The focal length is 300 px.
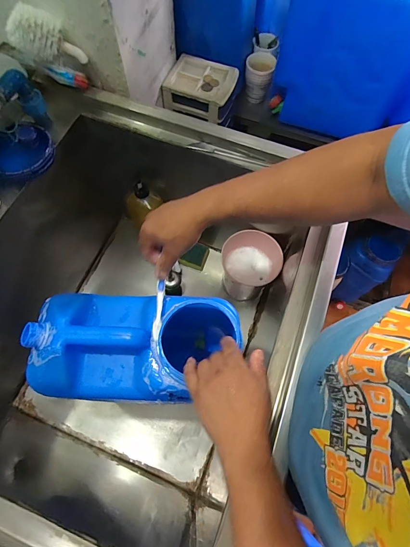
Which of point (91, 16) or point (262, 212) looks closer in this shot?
point (262, 212)

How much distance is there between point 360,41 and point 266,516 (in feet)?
2.910

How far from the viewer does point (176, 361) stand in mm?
749

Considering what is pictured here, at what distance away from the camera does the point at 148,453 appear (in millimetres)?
738

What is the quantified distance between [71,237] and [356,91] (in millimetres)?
908

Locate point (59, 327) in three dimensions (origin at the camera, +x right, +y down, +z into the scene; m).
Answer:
(-0.202, 0.075, 0.413)

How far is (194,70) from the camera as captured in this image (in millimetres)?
784

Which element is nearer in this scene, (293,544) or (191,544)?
(293,544)

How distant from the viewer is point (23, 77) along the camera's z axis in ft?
1.679

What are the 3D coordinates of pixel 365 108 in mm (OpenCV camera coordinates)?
(436, -447, 807)

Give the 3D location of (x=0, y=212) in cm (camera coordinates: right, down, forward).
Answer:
(-37.0, -11.1, 53.7)

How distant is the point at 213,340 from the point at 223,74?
0.677m

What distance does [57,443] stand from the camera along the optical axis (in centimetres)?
73.1

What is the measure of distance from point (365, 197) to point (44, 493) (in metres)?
0.867

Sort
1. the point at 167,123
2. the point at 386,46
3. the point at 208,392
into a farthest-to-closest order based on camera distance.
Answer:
the point at 386,46
the point at 167,123
the point at 208,392

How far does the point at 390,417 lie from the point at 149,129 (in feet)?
1.965

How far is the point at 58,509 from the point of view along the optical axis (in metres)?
0.656

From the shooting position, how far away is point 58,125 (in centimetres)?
64.6

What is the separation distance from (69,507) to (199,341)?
1.527 ft

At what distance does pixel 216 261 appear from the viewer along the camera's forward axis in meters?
0.932

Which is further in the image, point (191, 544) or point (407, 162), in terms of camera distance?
point (191, 544)

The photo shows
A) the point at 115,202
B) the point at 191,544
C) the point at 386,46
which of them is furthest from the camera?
the point at 115,202

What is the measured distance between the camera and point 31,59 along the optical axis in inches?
20.98
